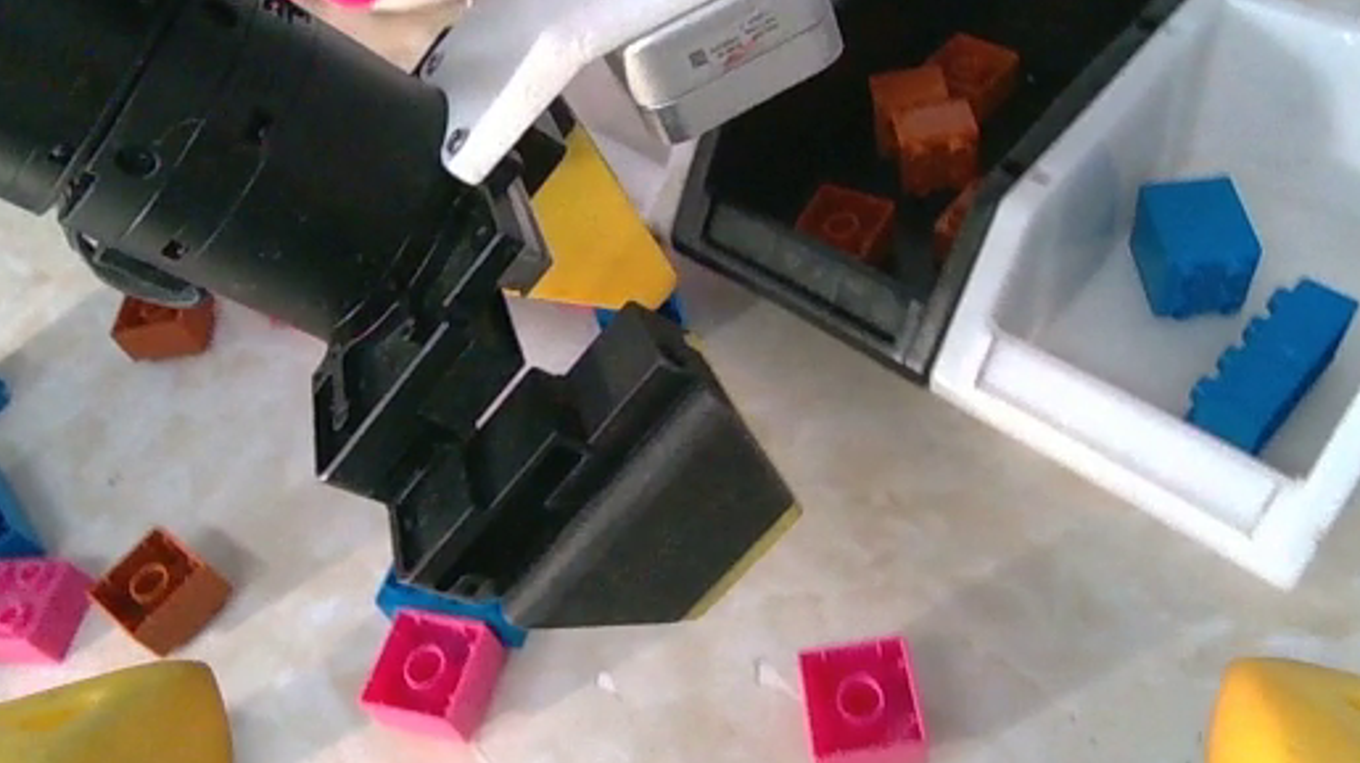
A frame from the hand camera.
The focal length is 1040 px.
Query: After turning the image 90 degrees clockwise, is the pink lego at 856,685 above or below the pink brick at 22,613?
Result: Below
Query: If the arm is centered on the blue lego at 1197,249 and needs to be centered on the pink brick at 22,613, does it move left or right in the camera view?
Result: Left
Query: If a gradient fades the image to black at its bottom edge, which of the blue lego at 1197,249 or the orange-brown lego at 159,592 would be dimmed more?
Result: The orange-brown lego
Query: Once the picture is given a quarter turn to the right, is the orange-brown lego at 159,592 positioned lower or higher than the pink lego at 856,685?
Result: Higher
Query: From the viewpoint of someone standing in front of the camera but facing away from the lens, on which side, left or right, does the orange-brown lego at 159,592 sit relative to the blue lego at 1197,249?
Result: Left
